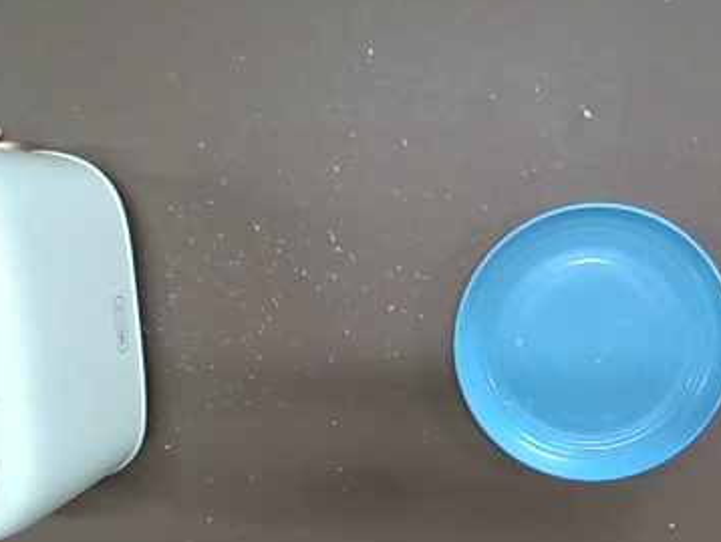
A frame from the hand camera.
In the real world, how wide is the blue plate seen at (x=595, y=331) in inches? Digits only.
7.8
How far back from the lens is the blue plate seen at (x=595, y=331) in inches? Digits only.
22.2
